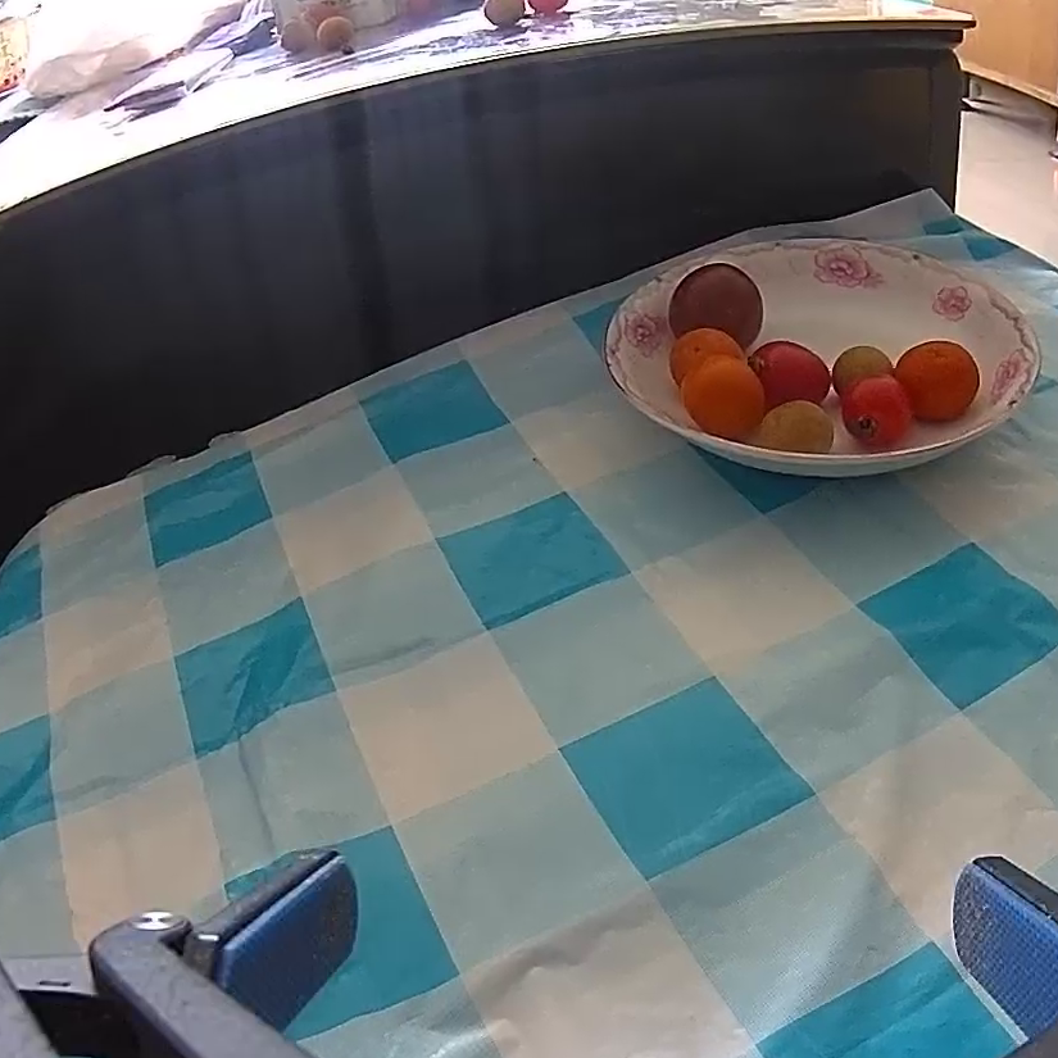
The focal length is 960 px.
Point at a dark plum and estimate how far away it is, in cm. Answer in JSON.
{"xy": [716, 302], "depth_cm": 39.2}
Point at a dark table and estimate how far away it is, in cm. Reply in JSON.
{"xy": [387, 175], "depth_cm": 40.1}
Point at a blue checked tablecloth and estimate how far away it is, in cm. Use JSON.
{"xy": [646, 649], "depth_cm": 31.4}
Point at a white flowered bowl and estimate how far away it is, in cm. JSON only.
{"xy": [979, 298], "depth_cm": 39.4}
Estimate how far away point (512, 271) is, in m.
0.46
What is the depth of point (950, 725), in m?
0.28
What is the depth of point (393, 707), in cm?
30.5
